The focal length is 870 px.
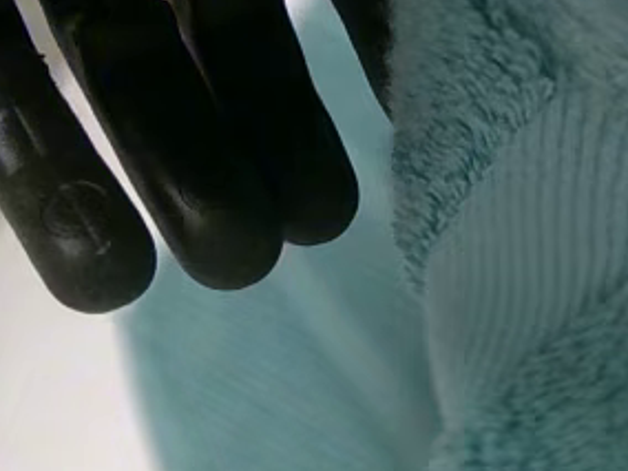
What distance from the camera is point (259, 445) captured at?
0.277 meters

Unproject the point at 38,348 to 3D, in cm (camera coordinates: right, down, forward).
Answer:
(-15.3, 6.3, 48.2)

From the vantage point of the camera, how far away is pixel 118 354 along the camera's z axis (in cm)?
39.3

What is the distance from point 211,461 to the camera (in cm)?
29.2

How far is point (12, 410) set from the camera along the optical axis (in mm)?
482

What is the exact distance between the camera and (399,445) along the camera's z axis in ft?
0.773

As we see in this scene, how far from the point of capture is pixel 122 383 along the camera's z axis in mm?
382

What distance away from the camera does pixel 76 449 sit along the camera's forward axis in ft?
1.302

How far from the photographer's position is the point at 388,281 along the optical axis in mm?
262

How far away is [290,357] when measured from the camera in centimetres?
28.4
